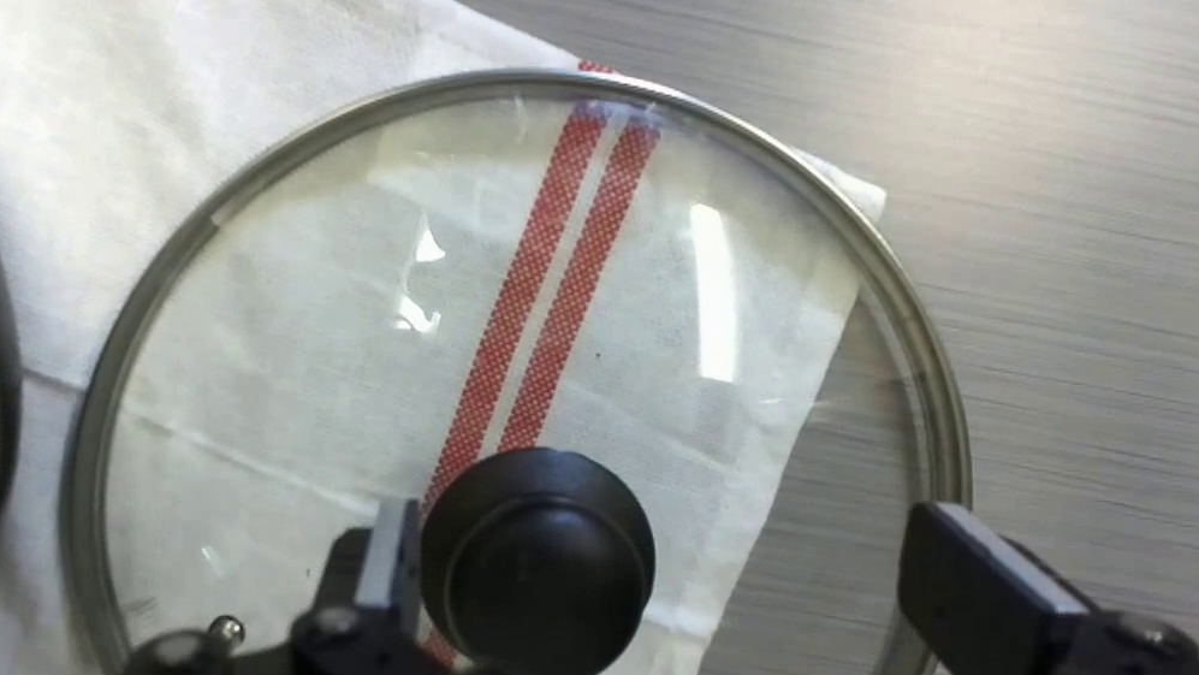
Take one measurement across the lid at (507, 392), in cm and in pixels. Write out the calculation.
Actual size ~ 23.8 cm
Edges: (109, 342), (968, 451)
Size in the image = sqrt((968 - 109)**2 + (451 - 342)**2) = 866 px
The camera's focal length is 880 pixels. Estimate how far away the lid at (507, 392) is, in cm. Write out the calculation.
Depth = focal length * actual size / size in the image = 880 * 23.8 / 866 = 24.2 cm
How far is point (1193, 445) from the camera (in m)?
0.257
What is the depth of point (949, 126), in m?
0.239
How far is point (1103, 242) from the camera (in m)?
0.246
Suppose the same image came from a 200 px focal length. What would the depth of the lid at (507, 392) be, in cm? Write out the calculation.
Depth = focal length * actual size / size in the image = 200 * 23.8 / 866 = 5.5 cm
